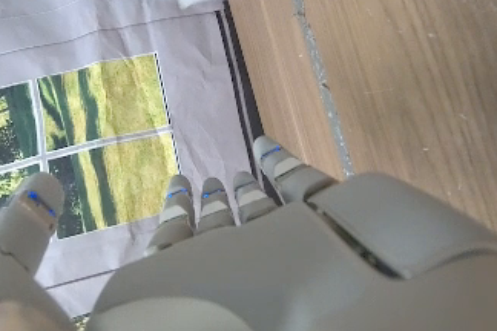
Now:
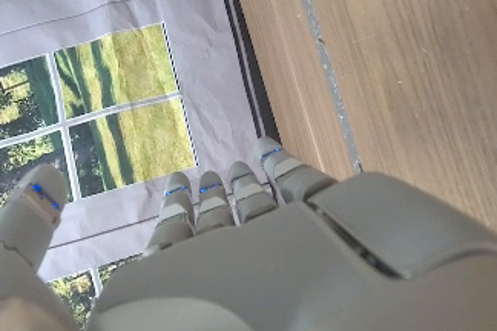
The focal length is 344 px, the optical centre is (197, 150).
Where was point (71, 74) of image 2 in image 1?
[54, 103]
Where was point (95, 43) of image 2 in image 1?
[83, 72]
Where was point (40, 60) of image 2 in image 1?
[23, 87]
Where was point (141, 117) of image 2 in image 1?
[128, 152]
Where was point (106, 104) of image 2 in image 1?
[90, 137]
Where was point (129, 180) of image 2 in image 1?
[111, 220]
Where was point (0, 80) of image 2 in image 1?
out of view
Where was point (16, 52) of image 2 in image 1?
out of view
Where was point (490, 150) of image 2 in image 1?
out of view
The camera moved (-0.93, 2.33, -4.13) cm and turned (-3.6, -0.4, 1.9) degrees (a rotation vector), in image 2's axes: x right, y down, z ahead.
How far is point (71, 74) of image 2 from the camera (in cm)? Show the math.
In image 1: (54, 103)
Lens distortion: small, but non-square pixels can throw off triangulation
Depth by eye ≈ 55.5 cm
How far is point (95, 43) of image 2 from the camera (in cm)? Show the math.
In image 1: (83, 72)
Lens distortion: small, but non-square pixels can throw off triangulation
Depth by eye ≈ 55.8 cm
